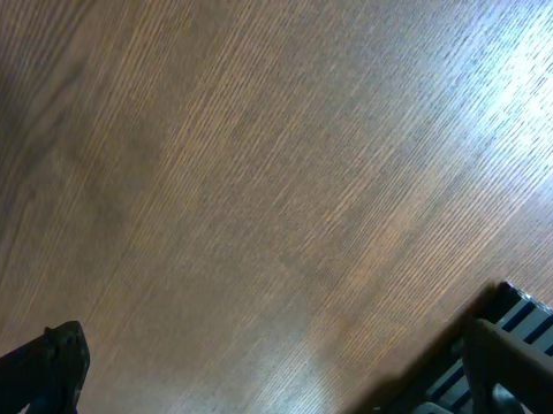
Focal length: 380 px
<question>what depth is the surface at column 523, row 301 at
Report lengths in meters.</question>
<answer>approx. 0.263 m</answer>
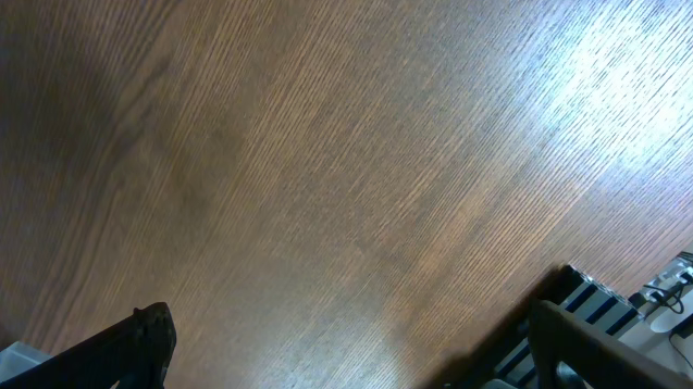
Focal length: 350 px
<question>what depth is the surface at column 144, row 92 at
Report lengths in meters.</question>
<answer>approx. 0.235 m</answer>
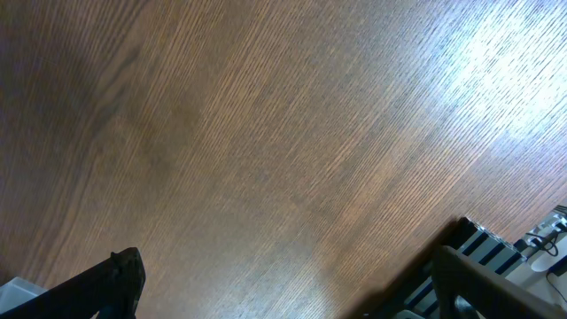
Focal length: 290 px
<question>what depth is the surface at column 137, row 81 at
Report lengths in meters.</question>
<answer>approx. 0.237 m</answer>
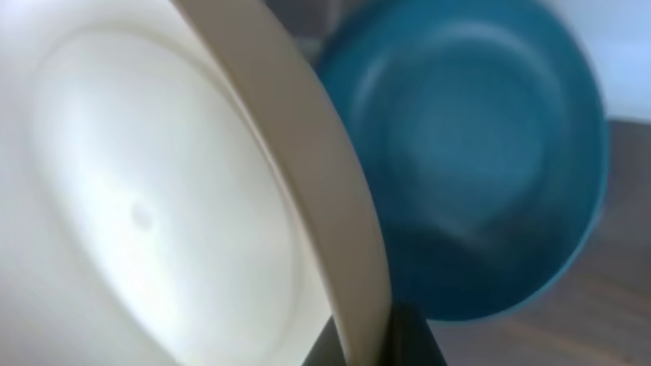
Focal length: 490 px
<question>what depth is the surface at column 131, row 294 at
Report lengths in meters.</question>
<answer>approx. 0.178 m</answer>
